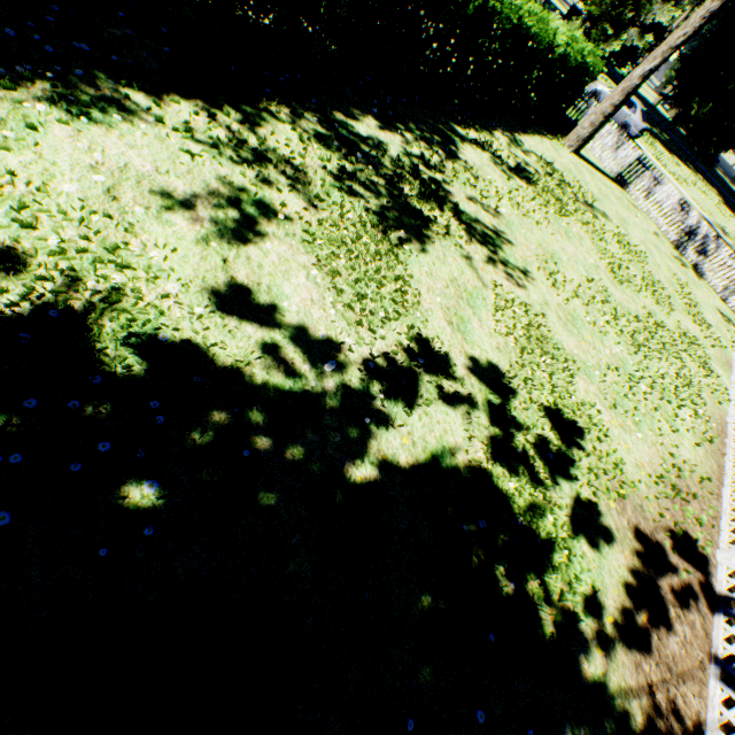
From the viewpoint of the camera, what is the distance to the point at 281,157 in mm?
5504

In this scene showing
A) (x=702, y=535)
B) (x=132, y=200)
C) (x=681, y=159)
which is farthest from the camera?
(x=681, y=159)

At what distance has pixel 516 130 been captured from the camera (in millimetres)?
12625

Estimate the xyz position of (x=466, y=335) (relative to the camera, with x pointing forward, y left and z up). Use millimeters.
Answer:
(5668, -1532, 487)

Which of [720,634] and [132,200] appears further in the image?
[720,634]

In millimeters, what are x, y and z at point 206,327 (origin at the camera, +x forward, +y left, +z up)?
(3578, 1571, 386)

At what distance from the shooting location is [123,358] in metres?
3.08

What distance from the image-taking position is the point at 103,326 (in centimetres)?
317

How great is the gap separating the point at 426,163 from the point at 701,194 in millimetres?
38915

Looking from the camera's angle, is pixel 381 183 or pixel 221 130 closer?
pixel 221 130

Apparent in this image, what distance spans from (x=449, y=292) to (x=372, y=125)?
415 centimetres

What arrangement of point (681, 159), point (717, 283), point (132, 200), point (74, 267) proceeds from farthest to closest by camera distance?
point (681, 159) > point (717, 283) > point (132, 200) > point (74, 267)

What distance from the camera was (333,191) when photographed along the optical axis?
5.75m

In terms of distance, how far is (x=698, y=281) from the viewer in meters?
15.4

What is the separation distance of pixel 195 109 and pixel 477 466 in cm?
607

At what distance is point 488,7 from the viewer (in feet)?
28.8

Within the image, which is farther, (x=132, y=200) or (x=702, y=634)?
(x=702, y=634)

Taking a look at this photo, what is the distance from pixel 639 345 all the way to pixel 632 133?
24.1 metres

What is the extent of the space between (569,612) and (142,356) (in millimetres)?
5116

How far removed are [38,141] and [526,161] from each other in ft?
39.9

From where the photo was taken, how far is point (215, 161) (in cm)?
478

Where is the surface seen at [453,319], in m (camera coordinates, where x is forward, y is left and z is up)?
(5.69, -1.32, 0.74)

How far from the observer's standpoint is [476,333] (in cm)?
581
